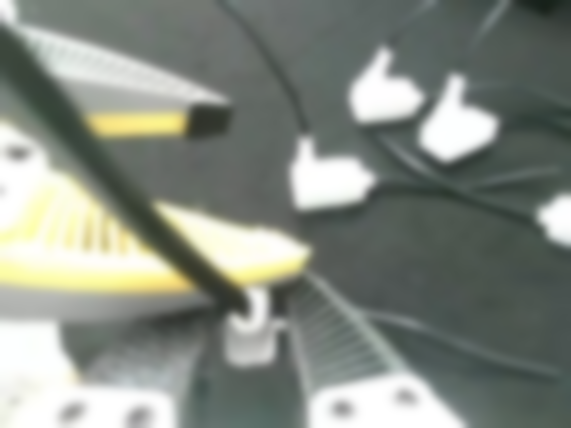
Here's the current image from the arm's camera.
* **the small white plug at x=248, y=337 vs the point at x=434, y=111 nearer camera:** the small white plug at x=248, y=337
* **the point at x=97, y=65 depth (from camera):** 122 mm
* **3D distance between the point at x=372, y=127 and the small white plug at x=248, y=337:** 240 mm
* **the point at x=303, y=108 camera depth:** 332 mm
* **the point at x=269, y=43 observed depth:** 377 mm
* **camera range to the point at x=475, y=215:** 273 mm
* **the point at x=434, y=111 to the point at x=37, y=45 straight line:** 282 mm
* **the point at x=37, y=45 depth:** 115 mm
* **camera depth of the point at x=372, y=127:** 317 mm
